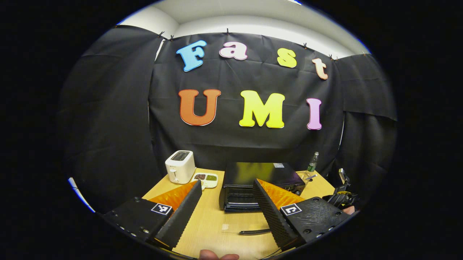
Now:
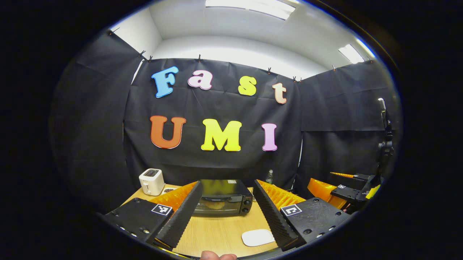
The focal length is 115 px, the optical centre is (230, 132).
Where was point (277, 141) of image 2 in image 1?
[322, 119]
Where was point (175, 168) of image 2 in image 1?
[209, 148]
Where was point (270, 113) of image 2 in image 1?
[313, 88]
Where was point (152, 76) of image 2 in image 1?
[177, 51]
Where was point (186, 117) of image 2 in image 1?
[221, 89]
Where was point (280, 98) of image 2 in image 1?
[322, 73]
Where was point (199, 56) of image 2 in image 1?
[227, 30]
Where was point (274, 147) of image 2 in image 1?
[319, 126]
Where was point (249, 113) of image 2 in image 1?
[291, 86]
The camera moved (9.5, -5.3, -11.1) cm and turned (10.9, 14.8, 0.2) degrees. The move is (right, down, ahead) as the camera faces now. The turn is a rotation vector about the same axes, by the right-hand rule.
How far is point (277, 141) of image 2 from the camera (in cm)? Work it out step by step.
Same point in image 1: (322, 119)
Lens distortion: too large to triangulate
Estimated depth ≈ 101.3 cm
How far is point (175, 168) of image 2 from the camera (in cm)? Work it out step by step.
Same point in image 1: (209, 148)
Lens distortion: too large to triangulate
Estimated depth ≈ 79.4 cm
